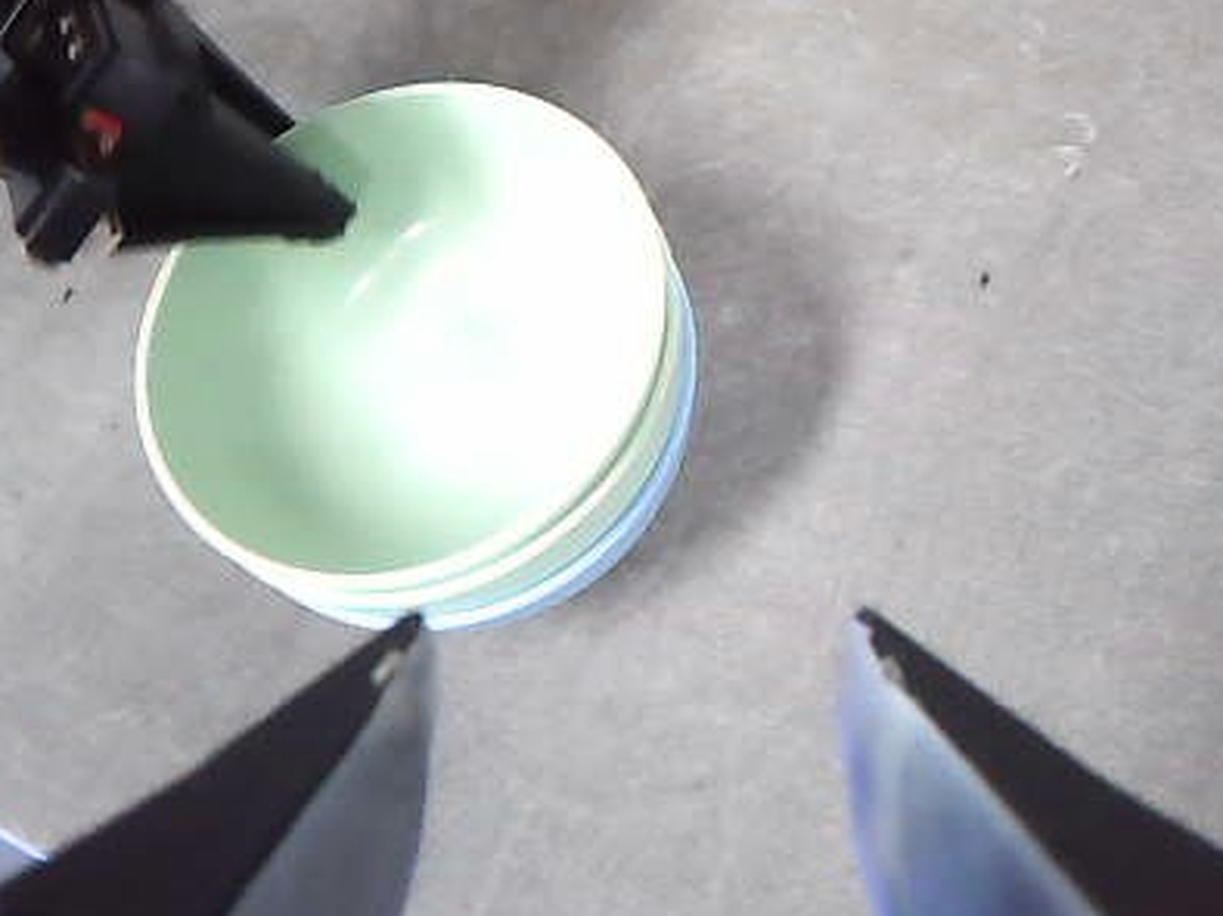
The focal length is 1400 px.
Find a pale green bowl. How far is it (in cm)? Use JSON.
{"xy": [374, 411], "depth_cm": 39.9}
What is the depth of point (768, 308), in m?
0.416
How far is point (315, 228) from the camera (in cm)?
37.4
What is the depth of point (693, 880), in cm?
35.7
